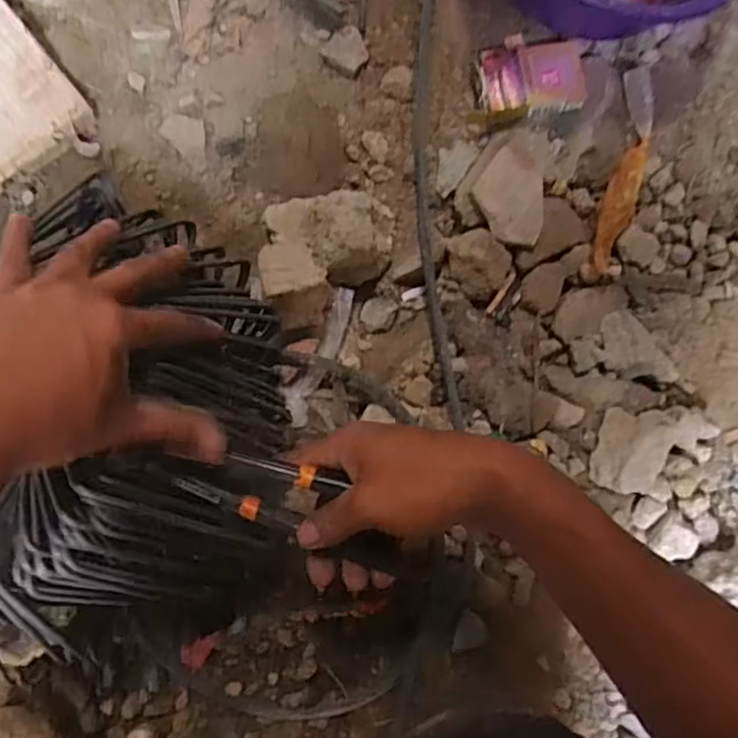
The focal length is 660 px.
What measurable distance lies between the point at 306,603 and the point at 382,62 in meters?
0.448

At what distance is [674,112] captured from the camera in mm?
584

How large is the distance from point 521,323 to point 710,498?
0.731 ft

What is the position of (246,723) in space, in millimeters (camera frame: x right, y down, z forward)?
(-98, 282, 525)

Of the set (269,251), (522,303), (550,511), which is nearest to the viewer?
(550,511)

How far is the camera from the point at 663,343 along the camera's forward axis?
590 millimetres

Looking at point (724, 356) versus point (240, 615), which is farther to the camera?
point (724, 356)

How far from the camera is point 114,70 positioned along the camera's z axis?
53.2 centimetres

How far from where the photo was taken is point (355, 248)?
511mm

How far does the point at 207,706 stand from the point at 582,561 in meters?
0.356

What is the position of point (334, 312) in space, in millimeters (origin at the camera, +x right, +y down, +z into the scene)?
(-28, -46, 544)

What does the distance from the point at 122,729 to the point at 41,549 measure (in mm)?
239

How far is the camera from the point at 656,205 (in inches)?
23.20

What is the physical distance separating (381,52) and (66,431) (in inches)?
16.02

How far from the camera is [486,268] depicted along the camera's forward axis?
55.3 centimetres

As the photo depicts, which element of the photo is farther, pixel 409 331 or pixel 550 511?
pixel 409 331

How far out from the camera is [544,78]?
0.547 metres

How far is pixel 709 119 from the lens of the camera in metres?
0.590

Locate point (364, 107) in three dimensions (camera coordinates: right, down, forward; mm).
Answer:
(-4, -219, 554)

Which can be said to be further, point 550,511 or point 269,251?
point 269,251

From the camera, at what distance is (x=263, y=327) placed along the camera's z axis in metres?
0.507

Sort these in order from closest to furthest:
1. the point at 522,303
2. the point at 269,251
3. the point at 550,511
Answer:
the point at 550,511 → the point at 269,251 → the point at 522,303

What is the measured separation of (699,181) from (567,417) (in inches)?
9.59
